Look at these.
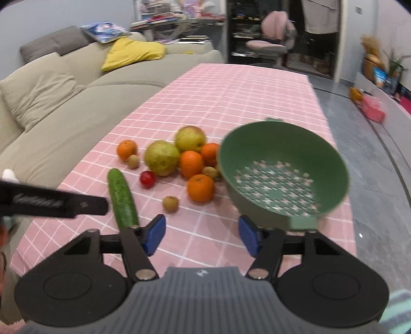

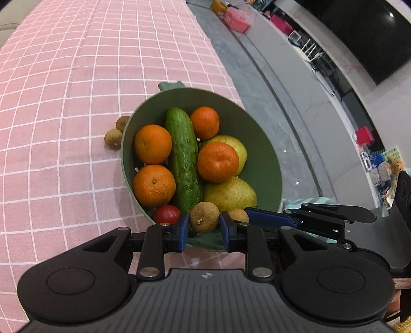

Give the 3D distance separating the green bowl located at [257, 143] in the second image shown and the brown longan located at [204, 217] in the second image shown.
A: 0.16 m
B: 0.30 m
A
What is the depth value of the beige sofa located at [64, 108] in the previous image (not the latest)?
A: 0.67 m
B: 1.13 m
A
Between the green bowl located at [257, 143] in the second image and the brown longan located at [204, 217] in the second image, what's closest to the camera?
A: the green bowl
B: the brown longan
B
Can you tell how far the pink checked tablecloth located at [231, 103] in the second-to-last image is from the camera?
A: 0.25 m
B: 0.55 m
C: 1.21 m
B
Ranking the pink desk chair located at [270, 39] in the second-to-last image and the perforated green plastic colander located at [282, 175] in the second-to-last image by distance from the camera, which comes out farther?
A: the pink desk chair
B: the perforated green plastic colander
A
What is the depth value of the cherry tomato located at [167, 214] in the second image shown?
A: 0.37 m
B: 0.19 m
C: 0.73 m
B
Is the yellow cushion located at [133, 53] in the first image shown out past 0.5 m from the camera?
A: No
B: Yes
B
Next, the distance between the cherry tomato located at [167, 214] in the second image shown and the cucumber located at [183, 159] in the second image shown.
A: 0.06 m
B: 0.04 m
A
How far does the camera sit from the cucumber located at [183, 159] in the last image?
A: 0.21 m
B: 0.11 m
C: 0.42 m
A
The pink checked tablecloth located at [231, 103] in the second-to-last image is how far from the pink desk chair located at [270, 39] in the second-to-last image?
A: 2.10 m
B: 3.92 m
A
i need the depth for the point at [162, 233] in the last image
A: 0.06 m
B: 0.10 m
B
